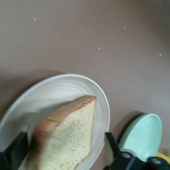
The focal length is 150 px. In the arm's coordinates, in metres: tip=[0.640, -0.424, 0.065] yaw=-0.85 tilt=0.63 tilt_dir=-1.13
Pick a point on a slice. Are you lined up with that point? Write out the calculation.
Slice: at (66, 140)
Going straight down, the gripper lands at: (61, 131)
Offset right in the image ≈ 0.008 m
Offset up in the image ≈ -0.018 m
Image right, in the arm's axes = (cos(yaw), sin(yaw)) = (cos(-0.85), sin(-0.85)) = (0.660, -0.751)
Image up, in the arm's axes = (-sin(yaw), cos(yaw)) = (0.751, 0.660)
Move = offset right · image right + offset up · image up = 0.008 · (0.660, -0.751) + (-0.018) · (0.751, 0.660) = (-0.008, -0.018) m
Target = tip + move = (0.640, -0.424) + (-0.008, -0.018) = (0.632, -0.442) m
Length of the move = √((-0.008)² + (-0.018)²) = 0.01970 m
Lined up (within 0.02 m)? 0.01970 < 0.02, so yes
